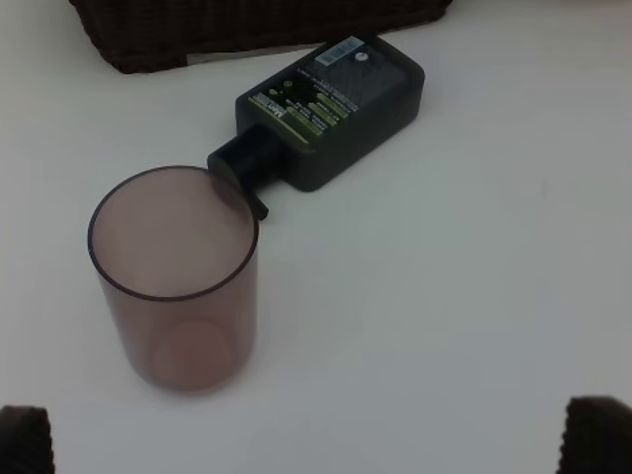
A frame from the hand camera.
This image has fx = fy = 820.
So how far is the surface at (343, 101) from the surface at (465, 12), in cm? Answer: Roughly 16.8 centimeters
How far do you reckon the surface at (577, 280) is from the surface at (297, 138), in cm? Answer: Roughly 16.7 centimeters
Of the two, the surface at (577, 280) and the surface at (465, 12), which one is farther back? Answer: The surface at (465, 12)
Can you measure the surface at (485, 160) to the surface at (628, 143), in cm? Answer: Roughly 8.9 centimeters
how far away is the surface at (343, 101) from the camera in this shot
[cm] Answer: Roughly 46.1 centimeters
